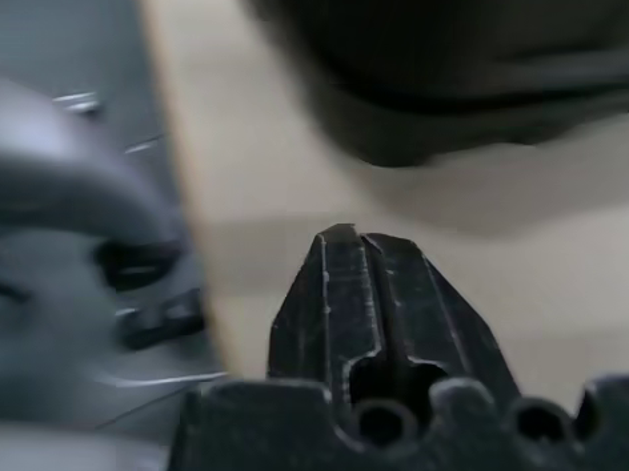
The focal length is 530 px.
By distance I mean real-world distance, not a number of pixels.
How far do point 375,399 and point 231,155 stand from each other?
0.274 ft

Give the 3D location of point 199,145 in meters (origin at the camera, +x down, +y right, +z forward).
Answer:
(-0.023, -0.029, 0.133)

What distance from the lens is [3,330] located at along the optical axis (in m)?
0.822

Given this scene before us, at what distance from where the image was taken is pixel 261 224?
12.7 centimetres

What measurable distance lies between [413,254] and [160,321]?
74.0 centimetres

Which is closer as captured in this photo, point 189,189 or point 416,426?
point 416,426

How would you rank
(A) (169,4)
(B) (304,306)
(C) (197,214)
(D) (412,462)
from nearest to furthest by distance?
(D) (412,462)
(B) (304,306)
(C) (197,214)
(A) (169,4)

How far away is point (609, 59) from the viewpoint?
0.416ft

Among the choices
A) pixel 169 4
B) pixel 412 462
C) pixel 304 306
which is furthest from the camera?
pixel 169 4

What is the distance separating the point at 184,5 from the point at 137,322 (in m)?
0.685

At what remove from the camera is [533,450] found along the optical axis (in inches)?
2.07

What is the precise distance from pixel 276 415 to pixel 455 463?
0.76 inches

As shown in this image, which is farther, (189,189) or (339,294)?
(189,189)

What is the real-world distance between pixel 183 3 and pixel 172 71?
29mm

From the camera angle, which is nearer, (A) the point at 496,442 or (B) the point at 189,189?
(A) the point at 496,442

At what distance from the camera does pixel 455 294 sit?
3.04 inches

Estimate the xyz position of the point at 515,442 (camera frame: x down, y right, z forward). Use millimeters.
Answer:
(21, 21, 54)

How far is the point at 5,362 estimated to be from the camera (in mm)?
804

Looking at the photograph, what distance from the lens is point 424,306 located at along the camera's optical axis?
0.071m

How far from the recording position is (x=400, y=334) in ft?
0.217

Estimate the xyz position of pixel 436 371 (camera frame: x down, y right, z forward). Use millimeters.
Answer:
(16, 15, 63)

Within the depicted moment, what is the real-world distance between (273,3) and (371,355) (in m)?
0.119

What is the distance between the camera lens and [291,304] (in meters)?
0.077
